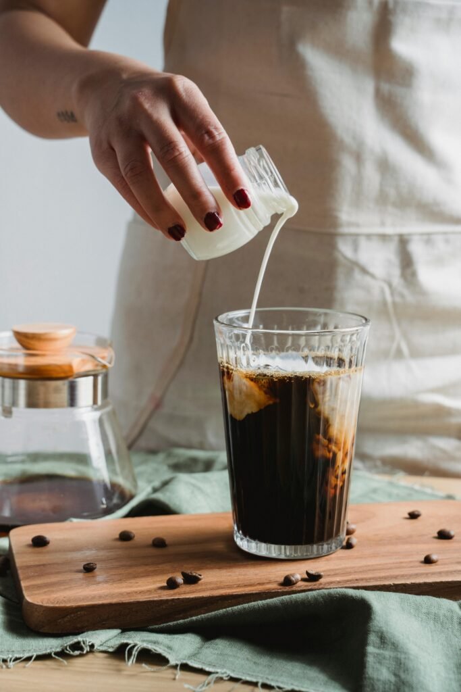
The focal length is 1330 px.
The estimate for the length of the wooden carafe knob at 44,336 is 39 millimeters.
The camera sees the wooden carafe knob at 44,336 at a depth of 883 millimeters.
